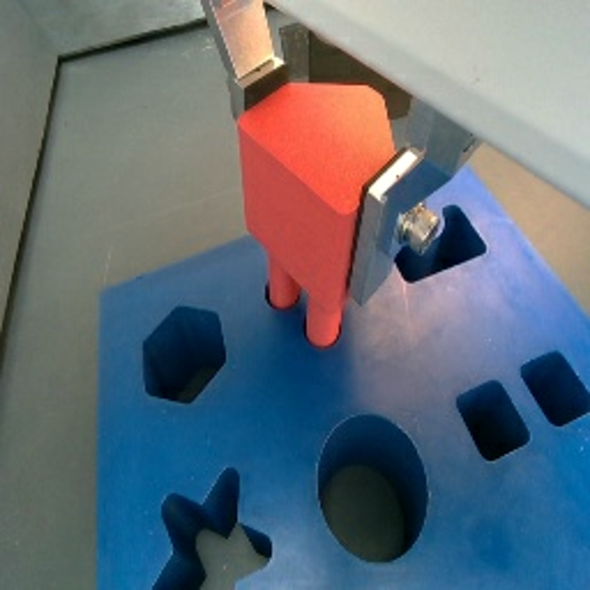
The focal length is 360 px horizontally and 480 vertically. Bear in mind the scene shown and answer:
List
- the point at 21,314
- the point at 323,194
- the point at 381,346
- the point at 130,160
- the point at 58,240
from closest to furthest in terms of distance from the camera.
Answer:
the point at 323,194
the point at 381,346
the point at 21,314
the point at 58,240
the point at 130,160

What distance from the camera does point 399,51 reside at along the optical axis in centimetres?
7.5

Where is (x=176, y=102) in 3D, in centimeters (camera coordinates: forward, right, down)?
(37.9, -11.8, -15.4)

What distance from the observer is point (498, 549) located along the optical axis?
5.09 inches

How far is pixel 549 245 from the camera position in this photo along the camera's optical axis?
0.257 meters

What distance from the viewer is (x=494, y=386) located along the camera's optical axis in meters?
0.160

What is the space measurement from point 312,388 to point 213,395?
1.79 inches

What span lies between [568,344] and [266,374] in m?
0.140

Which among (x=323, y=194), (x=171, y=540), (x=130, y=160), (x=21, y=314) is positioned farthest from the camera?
(x=130, y=160)

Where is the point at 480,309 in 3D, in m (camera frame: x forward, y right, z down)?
(0.177, 0.095, 0.005)

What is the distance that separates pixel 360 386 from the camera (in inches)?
6.39

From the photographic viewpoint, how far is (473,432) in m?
0.182

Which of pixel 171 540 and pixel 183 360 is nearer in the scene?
pixel 171 540

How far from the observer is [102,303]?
0.195 meters

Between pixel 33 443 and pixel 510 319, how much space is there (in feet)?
0.882

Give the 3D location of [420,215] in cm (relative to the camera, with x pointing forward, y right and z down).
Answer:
(10.6, 3.9, -1.8)

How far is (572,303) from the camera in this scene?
17.5cm

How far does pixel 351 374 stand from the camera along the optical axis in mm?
165

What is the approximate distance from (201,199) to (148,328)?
14.0cm

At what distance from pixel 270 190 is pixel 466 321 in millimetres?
110

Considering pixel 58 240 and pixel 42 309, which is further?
pixel 58 240

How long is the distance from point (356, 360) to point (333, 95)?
0.087 m

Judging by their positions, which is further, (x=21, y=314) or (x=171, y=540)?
(x=21, y=314)
